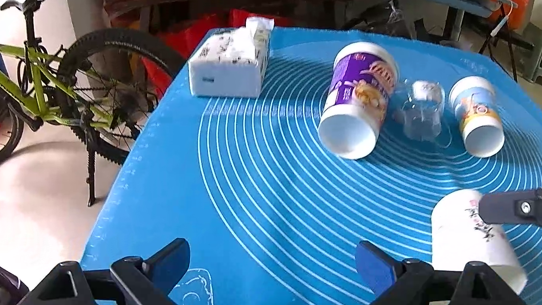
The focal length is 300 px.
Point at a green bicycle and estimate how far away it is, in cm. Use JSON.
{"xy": [37, 72], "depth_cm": 60.3}
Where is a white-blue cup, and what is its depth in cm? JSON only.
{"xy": [477, 118], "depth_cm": 26.0}
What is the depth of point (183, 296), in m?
0.178
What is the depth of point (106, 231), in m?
0.212
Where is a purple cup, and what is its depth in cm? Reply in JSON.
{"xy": [357, 104], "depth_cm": 24.4}
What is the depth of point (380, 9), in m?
0.916
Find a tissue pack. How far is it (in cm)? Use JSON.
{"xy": [231, 63], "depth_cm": 32.0}
